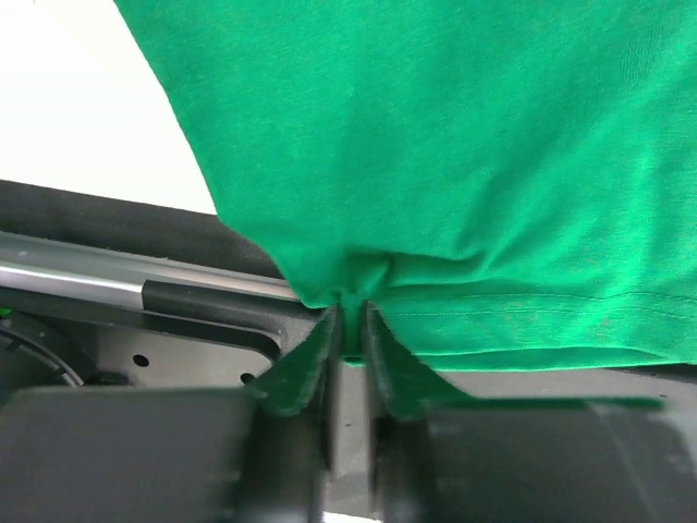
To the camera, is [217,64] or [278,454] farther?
[217,64]

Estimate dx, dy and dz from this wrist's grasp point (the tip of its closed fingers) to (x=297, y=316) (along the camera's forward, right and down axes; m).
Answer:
(0.004, -0.019, 0.001)

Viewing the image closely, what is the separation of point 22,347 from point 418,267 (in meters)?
0.14

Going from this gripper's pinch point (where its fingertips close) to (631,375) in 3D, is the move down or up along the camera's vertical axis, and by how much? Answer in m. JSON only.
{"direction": "down", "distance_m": 0.023}

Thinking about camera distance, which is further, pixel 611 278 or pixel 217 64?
pixel 611 278

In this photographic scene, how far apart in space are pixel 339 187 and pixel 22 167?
0.326ft

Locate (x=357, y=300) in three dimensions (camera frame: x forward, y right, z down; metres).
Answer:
(0.146, 0.001, 0.013)

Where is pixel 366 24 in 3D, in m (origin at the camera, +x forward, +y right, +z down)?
(0.105, 0.003, -0.059)

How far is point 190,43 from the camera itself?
0.11 metres

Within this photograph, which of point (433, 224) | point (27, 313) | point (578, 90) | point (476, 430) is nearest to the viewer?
point (476, 430)

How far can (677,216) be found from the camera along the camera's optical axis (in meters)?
0.12

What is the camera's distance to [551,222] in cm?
12.8

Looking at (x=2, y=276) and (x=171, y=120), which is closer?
(x=171, y=120)

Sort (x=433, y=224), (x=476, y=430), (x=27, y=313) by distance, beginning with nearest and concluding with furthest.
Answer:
(x=476, y=430)
(x=433, y=224)
(x=27, y=313)

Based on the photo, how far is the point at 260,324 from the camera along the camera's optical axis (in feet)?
0.51

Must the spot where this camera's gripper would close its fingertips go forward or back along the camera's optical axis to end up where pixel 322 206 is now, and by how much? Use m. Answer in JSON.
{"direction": "back", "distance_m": 0.019}

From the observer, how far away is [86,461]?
1.21 inches

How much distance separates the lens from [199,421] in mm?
33

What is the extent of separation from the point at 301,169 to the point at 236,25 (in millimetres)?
40

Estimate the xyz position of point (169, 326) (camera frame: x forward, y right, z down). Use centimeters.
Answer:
(15.4, -6.7, 2.3)

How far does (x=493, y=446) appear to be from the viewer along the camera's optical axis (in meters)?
0.03

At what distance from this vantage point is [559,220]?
12.7 cm

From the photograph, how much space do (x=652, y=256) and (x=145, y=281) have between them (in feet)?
0.56

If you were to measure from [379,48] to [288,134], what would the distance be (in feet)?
0.11

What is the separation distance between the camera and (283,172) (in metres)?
0.13

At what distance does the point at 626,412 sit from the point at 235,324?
0.460 feet

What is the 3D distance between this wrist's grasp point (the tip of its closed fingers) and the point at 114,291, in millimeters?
85
